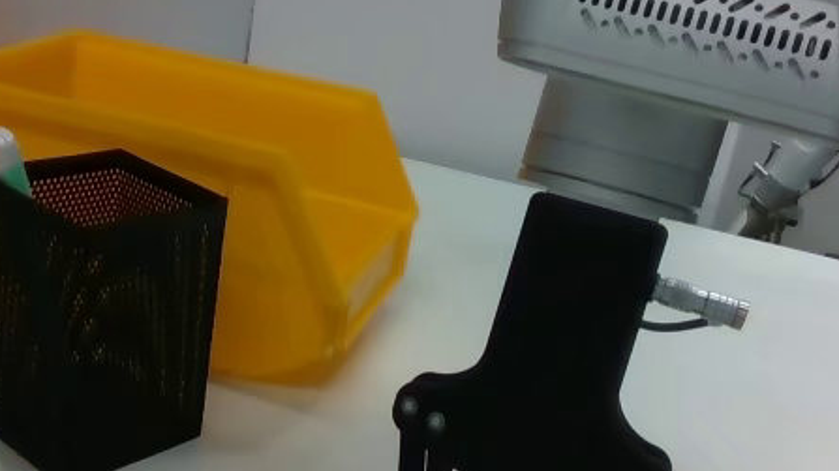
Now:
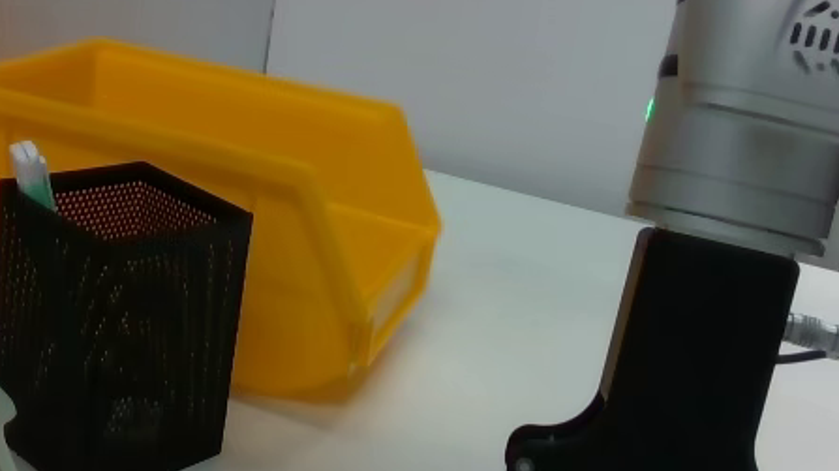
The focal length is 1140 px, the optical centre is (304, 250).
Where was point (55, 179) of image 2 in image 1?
[31, 166]
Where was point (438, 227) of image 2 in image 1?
[415, 213]
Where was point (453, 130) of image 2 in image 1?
[433, 119]
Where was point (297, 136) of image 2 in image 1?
[275, 124]
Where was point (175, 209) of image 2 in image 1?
[152, 195]
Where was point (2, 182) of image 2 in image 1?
out of view
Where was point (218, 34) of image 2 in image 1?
[199, 26]
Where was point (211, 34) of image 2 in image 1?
[191, 26]
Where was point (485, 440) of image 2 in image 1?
hidden
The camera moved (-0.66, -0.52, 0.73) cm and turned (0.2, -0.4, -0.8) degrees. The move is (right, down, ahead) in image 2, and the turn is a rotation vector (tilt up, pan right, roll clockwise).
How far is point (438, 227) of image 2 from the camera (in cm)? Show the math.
Match in image 1: (415, 213)
Lens distortion: small
Without the rotation = (415, 213) rotated by (-0.2, 0.4, 0.8) degrees = (424, 219)
Parallax in x = 424 - 438 = -14 px
Pixels from centre = 424 - 304 = 120 px
Depth = (focal length * move right - pixels from centre * move ahead) / parallax = (1140 * (-0.66) - 120 * 0.73) / (-14) = (-752.4 - 87.6) / (-14) = -840 / (-14) = 60.0 cm
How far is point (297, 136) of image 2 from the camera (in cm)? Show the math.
Match in image 1: (275, 124)
Lens distortion: small
Without the rotation = (275, 124) rotated by (-0.2, 0.4, 0.8) degrees = (285, 128)
Parallax in x = 285 - 297 = -12 px
Pixels from centre = 285 - 304 = -19 px
Depth = (focal length * move right - pixels from centre * move ahead) / parallax = (1140 * (-0.66) - (-19) * 0.73) / (-12) = (-752.4 - (-13.87)) / (-12) = -738.53 / (-12) = 61.5 cm
